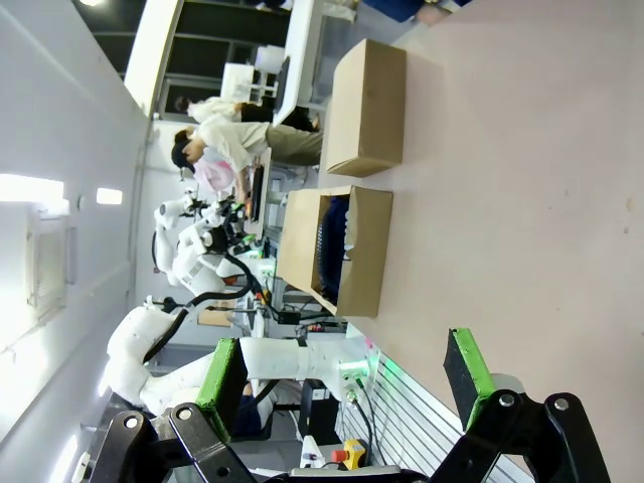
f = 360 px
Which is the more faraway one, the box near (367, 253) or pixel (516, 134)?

the box near (367, 253)

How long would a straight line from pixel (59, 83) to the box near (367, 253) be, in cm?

roughly 278.4 cm

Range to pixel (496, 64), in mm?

roughly 404 mm

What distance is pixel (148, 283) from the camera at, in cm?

roughly 537.9 cm

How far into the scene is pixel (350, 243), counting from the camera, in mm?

roughly 655 mm

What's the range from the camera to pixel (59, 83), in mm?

roughly 2061 mm

